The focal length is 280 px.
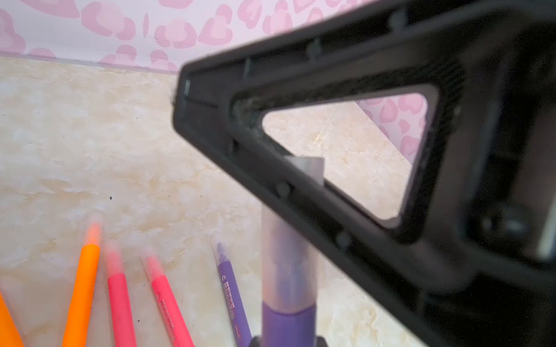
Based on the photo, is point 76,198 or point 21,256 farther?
point 76,198

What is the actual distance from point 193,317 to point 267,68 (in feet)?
0.909

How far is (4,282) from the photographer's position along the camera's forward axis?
0.234 meters

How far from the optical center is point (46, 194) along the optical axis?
0.980ft

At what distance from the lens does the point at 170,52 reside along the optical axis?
55.6 cm

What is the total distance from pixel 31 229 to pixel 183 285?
0.492ft

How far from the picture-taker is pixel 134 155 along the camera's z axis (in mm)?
381

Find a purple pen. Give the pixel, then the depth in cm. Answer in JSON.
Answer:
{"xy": [288, 346], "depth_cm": 6.7}

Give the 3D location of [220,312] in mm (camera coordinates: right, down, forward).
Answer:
(-61, 138, 289)

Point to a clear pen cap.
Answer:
(287, 263)

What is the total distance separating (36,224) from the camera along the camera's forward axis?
0.276m

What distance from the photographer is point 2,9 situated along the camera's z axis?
403mm

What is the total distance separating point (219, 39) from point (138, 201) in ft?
1.251

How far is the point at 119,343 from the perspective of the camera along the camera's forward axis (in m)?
0.228

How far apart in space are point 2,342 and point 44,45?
0.419m

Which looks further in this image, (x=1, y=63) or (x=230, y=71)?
(x=1, y=63)

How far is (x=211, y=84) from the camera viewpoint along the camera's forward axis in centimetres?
6.6

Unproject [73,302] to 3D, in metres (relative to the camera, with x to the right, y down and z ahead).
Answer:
(-0.172, 0.103, 0.235)

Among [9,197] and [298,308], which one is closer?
[298,308]
